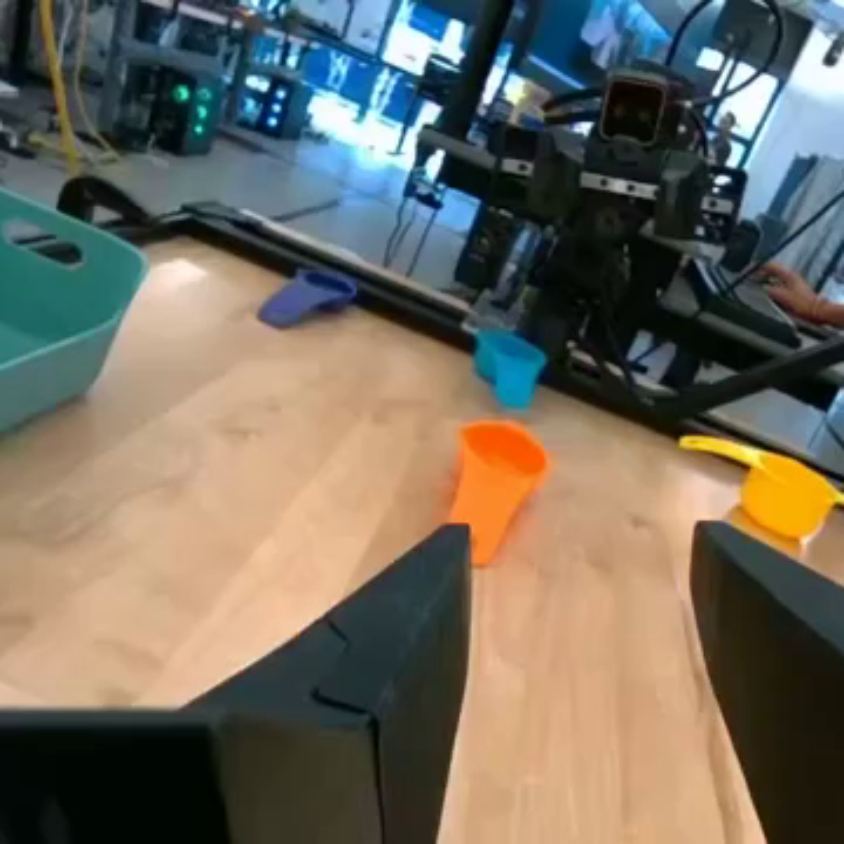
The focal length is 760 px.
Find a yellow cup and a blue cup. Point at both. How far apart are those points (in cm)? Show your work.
Yellow cup: pixel (791, 500), depth: about 63.7 cm
Blue cup: pixel (509, 359), depth: about 65.9 cm
Difference in the image plane: about 26.5 cm
Depth difference = 65.9 - 63.7 = 2.2 cm
Distance = sqrt(difference in the image plane^2 + depth difference^2) = sqrt(26.5^2 + 2.2^2) = 26.6 cm
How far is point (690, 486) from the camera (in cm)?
66.8
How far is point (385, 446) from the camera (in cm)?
51.1
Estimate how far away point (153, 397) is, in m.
0.450
